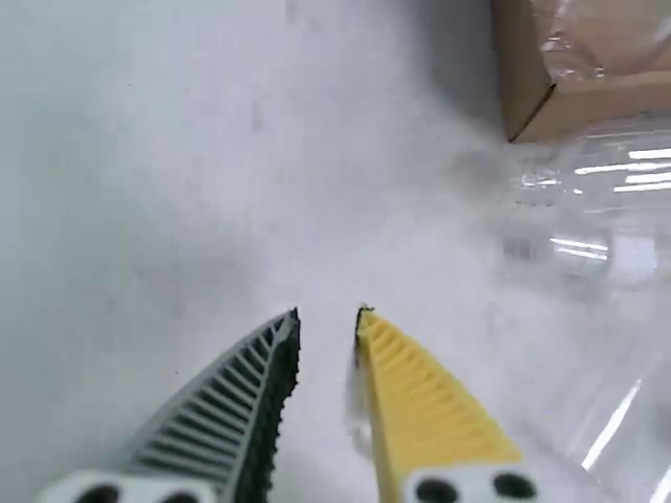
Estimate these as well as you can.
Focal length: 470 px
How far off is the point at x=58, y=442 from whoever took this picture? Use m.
0.209 m
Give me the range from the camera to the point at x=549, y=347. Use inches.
7.6 in
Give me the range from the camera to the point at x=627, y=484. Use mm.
183 mm
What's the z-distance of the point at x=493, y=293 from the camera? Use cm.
19.8 cm
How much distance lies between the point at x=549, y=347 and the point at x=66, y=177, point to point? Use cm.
23.1 cm
